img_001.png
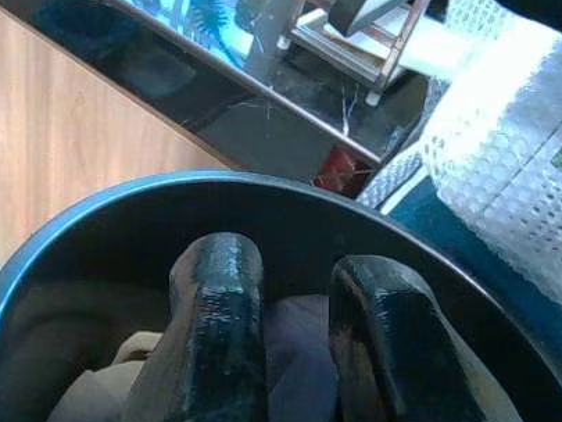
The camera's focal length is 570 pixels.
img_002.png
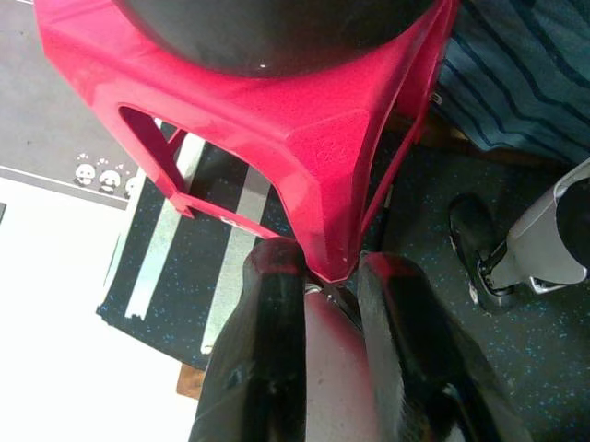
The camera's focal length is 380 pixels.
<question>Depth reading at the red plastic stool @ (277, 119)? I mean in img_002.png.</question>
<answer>~9.2 inches</answer>
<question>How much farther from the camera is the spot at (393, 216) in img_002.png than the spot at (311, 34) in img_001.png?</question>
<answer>5.9 inches</answer>
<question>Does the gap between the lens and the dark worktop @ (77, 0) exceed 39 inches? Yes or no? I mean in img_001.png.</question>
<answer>No</answer>
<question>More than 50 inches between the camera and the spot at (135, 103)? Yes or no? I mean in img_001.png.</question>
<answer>No</answer>
